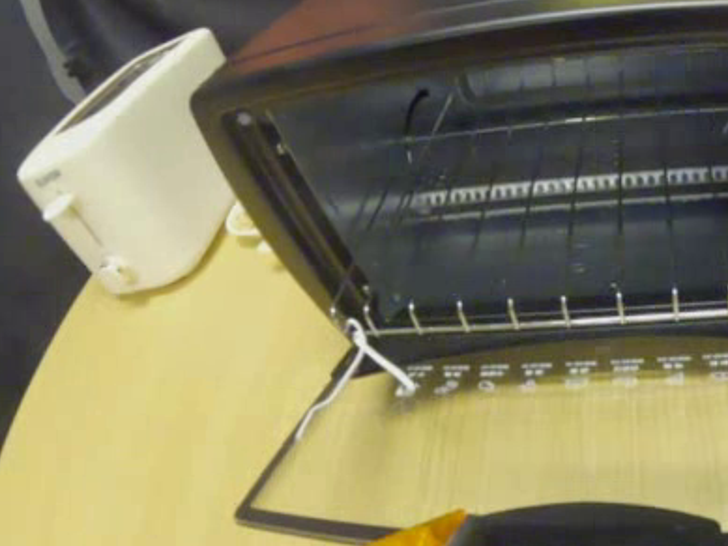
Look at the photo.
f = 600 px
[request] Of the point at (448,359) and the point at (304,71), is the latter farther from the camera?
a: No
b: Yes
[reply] a
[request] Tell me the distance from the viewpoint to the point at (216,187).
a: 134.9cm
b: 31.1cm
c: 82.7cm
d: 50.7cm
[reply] d
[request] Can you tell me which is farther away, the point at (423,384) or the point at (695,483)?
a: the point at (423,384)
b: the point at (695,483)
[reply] a
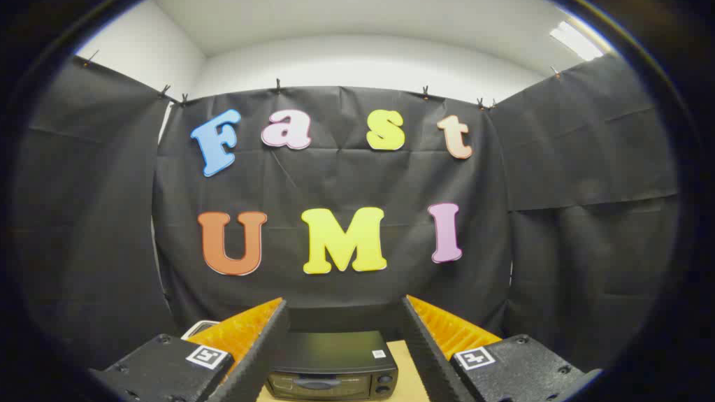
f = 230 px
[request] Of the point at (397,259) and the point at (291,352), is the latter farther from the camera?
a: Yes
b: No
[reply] b
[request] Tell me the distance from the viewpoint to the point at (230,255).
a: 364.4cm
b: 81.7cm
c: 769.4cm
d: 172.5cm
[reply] b
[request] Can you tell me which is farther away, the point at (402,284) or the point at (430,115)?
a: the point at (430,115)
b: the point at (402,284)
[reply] a
